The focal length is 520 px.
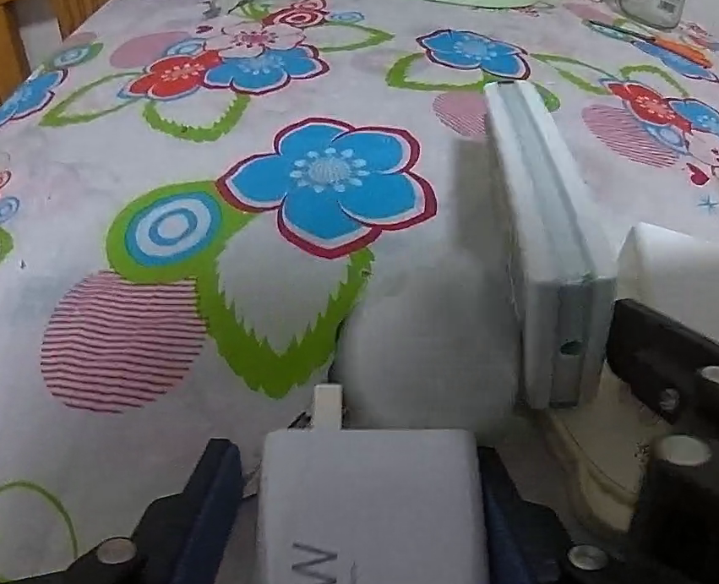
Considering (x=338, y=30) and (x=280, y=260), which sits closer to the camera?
(x=280, y=260)

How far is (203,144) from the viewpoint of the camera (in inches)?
8.77

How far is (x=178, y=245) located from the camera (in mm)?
178

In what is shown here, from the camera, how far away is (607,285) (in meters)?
0.102

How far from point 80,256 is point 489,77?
0.796 ft

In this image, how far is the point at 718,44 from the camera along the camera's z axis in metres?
0.458

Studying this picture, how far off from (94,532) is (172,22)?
0.381 meters

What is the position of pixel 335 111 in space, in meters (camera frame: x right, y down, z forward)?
(-0.011, -0.089, 0.245)

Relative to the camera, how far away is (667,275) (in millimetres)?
127

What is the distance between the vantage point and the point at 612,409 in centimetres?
12.6

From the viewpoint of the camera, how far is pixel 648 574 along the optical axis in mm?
62

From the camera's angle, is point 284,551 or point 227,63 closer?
point 284,551

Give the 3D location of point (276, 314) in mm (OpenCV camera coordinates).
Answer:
(-25, 7, 157)

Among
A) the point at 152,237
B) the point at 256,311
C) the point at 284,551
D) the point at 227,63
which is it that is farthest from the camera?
the point at 227,63

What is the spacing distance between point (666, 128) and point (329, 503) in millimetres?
294

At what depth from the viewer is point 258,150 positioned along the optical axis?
220 millimetres

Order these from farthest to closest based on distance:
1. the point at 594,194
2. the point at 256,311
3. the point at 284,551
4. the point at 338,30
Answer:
the point at 338,30 > the point at 594,194 > the point at 256,311 > the point at 284,551

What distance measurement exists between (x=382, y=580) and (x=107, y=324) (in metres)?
0.117

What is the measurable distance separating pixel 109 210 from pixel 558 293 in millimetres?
170

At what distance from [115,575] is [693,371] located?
0.363 ft

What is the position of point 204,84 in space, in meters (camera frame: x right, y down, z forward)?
(-0.086, -0.118, 0.268)

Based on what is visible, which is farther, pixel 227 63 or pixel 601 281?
pixel 227 63

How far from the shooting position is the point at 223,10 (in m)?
0.369
